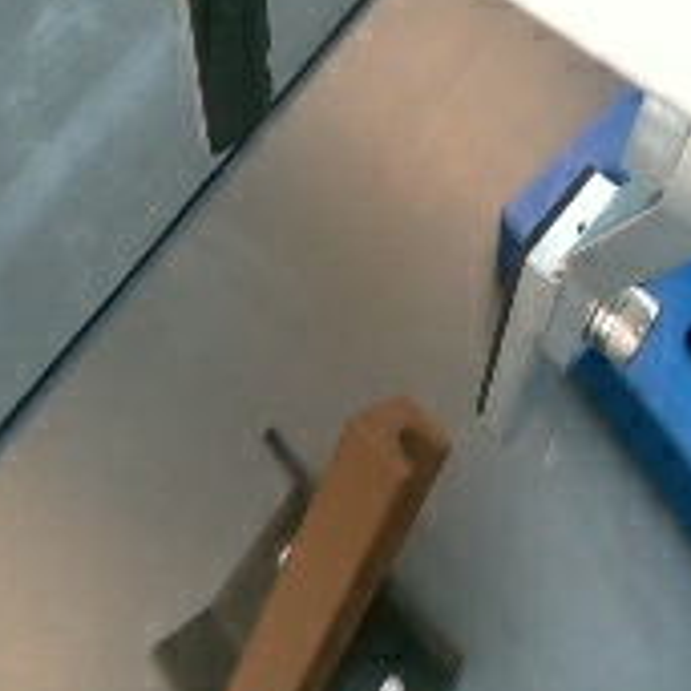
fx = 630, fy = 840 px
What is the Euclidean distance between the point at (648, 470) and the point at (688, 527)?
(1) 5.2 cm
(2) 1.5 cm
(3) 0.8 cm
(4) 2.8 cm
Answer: (4) 2.8 cm
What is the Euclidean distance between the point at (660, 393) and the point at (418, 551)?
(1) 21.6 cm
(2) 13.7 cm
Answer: (2) 13.7 cm
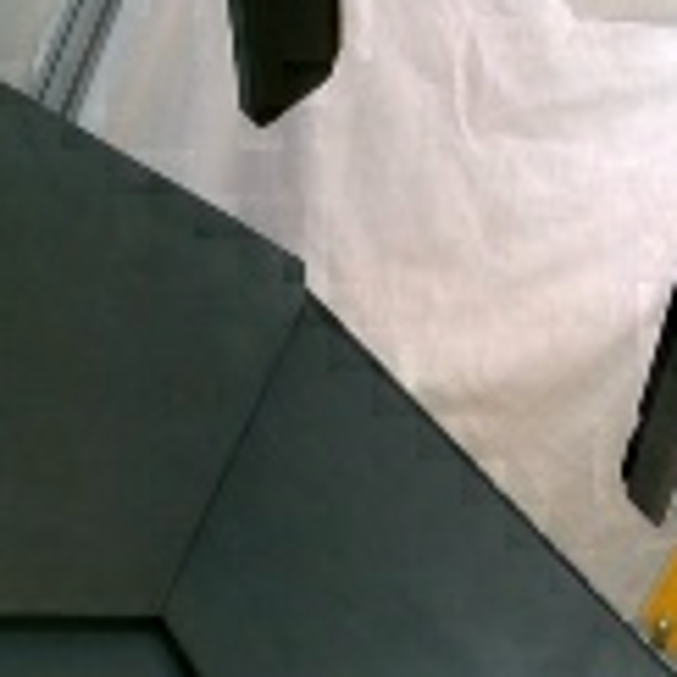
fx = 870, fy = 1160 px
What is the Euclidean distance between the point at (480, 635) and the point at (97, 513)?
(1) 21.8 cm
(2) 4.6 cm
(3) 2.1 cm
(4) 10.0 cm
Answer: (1) 21.8 cm
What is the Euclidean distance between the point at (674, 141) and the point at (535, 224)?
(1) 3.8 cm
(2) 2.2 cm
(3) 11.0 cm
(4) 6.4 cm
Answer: (3) 11.0 cm
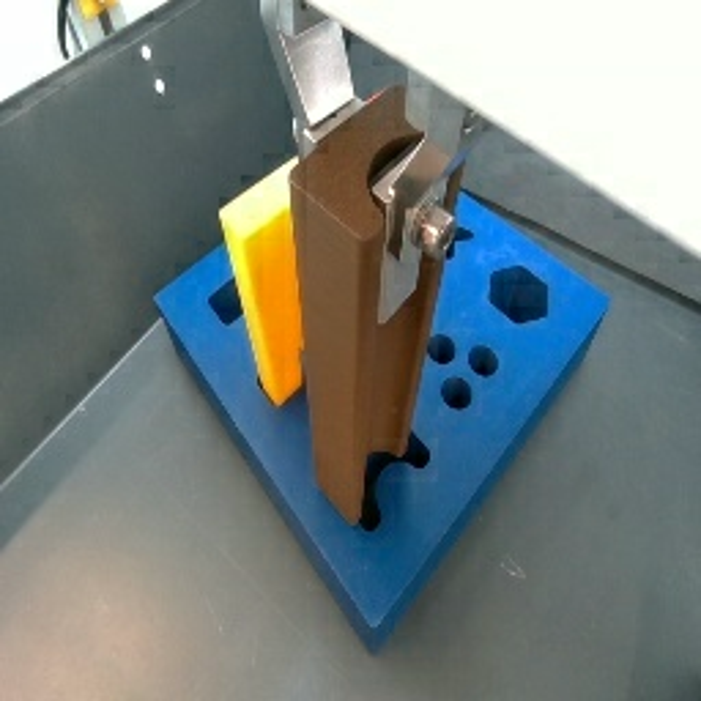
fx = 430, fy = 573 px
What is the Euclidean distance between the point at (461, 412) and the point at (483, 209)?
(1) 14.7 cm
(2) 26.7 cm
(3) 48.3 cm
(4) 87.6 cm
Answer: (1) 14.7 cm
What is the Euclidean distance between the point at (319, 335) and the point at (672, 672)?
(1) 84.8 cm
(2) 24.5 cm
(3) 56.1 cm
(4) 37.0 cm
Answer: (2) 24.5 cm
